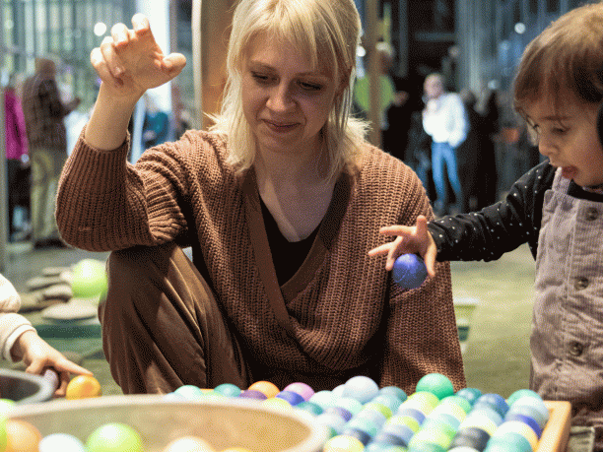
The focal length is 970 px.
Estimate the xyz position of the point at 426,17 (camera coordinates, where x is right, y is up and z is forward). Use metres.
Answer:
(2.12, 3.56, 16.46)

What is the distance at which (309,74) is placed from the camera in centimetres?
186

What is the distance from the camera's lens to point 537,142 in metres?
1.60

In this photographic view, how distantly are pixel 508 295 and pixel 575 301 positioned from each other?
3.60 meters

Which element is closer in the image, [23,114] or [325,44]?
[325,44]

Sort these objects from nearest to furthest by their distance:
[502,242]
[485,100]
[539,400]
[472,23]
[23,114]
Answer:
[539,400] < [502,242] < [23,114] < [485,100] < [472,23]

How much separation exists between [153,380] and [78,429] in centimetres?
108

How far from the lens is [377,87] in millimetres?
5696

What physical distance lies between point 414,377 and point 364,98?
535cm

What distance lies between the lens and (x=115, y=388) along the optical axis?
123 inches

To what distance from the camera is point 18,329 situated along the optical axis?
1.42 metres

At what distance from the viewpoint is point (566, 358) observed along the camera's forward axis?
1.67m

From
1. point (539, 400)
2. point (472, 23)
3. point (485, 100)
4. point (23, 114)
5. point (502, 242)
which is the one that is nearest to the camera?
point (539, 400)

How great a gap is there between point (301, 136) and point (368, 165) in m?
0.17

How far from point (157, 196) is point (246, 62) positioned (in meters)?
0.32

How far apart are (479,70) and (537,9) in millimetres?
3676

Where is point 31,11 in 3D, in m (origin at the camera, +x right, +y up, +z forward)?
(-3.53, 2.80, 12.48)

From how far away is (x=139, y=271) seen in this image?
184 cm

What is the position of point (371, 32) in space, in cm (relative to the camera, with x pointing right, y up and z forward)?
(42, 115, 573)

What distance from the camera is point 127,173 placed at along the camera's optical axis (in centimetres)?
179

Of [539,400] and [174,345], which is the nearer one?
[539,400]

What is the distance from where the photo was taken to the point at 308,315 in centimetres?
188

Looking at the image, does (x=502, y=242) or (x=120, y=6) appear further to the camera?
(x=120, y=6)
